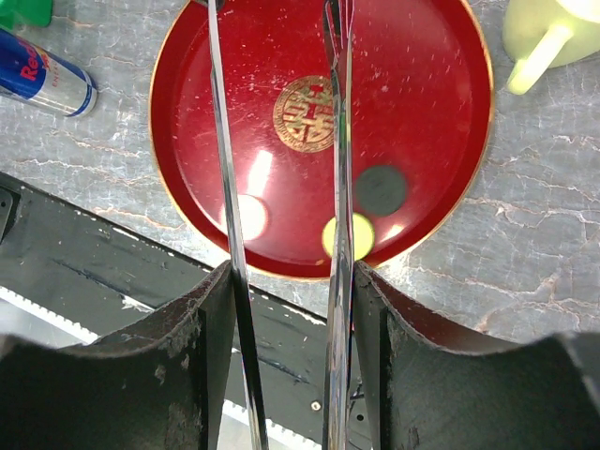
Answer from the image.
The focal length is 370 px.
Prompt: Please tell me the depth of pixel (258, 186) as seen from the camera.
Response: Approx. 35.1 centimetres.

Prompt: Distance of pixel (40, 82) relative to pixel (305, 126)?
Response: Approx. 23.4 centimetres.

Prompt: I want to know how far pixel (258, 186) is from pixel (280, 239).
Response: Approx. 5.5 centimetres.

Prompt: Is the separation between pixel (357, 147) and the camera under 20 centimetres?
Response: No.

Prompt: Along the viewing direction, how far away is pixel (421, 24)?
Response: Approx. 32.6 centimetres.

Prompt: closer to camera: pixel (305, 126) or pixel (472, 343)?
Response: Pixel (472, 343).

